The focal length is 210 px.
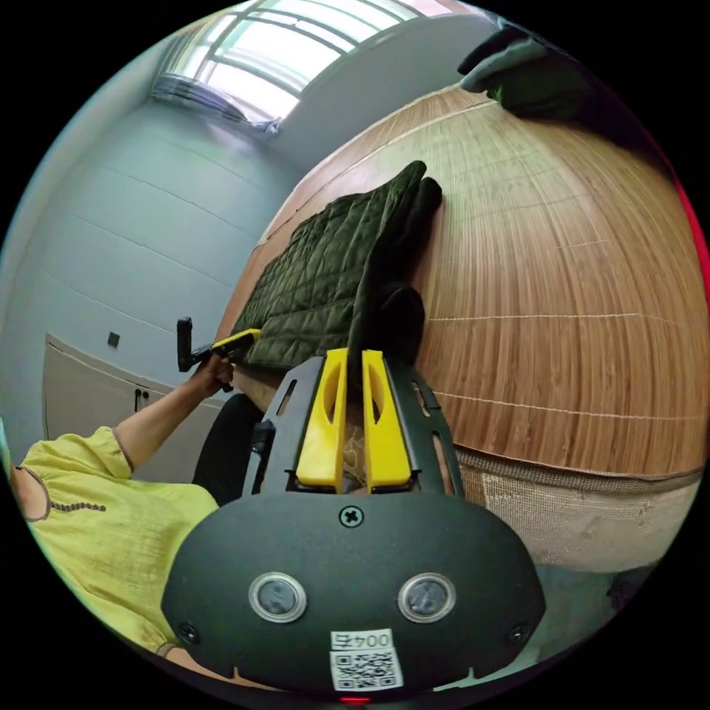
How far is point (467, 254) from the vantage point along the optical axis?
21.1 centimetres

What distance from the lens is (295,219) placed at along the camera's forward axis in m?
0.863

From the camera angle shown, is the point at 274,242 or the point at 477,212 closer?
the point at 477,212

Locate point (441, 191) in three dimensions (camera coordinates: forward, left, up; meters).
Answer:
(0.268, -0.150, 0.293)

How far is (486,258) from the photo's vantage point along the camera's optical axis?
0.626 feet

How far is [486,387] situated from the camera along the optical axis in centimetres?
15.8

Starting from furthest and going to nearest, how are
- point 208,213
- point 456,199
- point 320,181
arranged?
point 208,213
point 320,181
point 456,199

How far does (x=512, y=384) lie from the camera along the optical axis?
0.142 meters

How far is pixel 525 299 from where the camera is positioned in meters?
0.151

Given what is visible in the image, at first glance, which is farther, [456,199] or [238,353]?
[238,353]

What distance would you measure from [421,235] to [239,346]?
479mm

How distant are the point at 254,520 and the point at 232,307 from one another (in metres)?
1.408

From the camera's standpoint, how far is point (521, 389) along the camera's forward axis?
0.136 meters

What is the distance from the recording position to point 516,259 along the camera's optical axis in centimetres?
16.4

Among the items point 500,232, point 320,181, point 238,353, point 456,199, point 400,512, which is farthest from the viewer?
point 320,181

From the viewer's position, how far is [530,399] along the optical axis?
0.127m

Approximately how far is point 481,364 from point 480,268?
115 mm

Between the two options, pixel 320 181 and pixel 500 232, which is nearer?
pixel 500 232

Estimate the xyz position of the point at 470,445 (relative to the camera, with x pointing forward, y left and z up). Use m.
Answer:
(0.151, -0.098, -0.073)

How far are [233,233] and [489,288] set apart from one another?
2.328 meters

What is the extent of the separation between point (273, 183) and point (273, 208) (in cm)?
36.1

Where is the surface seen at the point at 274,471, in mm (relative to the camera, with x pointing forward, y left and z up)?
(61, 28, -38)

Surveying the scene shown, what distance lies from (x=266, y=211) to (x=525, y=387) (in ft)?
8.519
